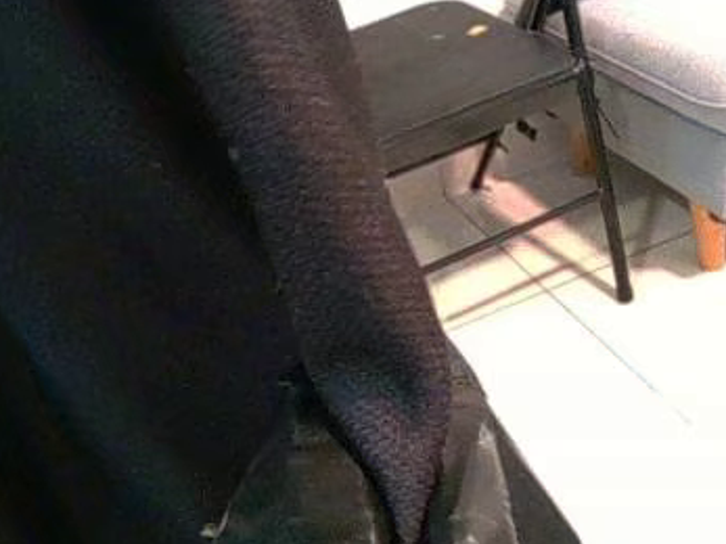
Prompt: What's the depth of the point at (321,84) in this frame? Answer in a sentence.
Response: The point at (321,84) appears at a camera distance of 7.2cm.

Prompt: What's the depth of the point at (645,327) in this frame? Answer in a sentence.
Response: The point at (645,327) appears at a camera distance of 115.5cm.

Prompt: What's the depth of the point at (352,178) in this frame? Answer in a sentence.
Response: The point at (352,178) appears at a camera distance of 7.3cm.

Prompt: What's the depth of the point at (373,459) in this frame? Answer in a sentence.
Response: The point at (373,459) appears at a camera distance of 7.6cm.

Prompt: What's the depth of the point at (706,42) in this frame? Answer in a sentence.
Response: The point at (706,42) appears at a camera distance of 105.4cm.

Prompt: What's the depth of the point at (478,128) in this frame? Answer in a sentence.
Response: The point at (478,128) appears at a camera distance of 94.4cm.

